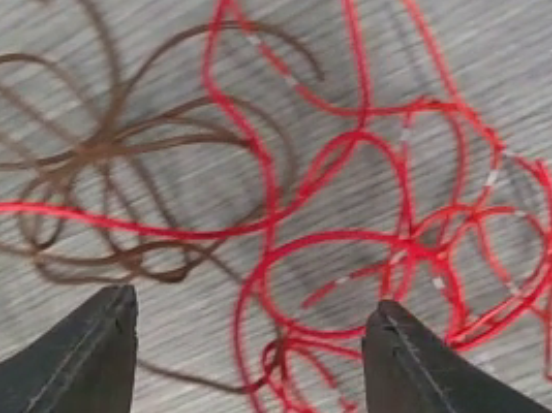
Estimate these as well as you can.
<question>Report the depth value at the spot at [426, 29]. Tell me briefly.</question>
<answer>Approximately 0.197 m.</answer>
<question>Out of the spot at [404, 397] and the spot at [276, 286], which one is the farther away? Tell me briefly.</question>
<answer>the spot at [276, 286]</answer>
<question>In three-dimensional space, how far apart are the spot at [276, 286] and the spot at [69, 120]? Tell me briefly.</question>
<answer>Around 0.072 m.</answer>
